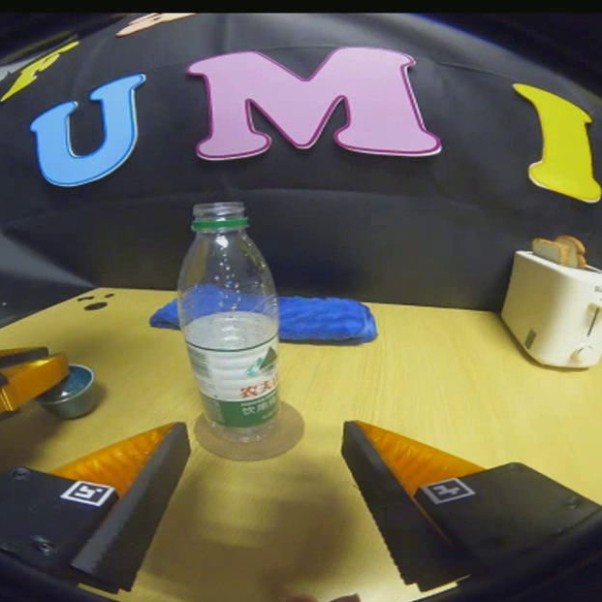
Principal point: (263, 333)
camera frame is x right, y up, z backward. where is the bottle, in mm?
(-21, 28, -165)

